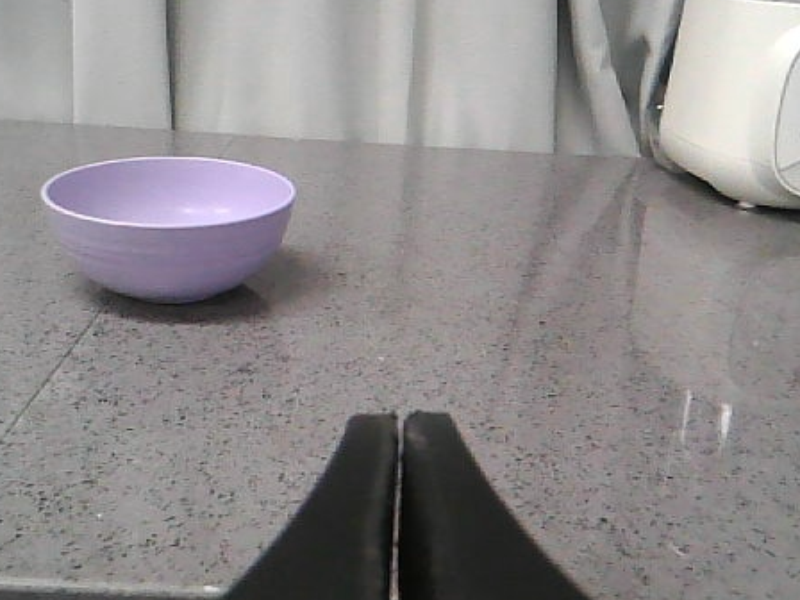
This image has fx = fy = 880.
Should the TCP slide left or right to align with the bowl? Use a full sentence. Relative to my fingers, the bowl is on my left.
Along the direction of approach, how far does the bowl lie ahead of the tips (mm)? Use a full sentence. Projected onto the approach axis, the distance from the fingertips to the bowl comes to 304mm.
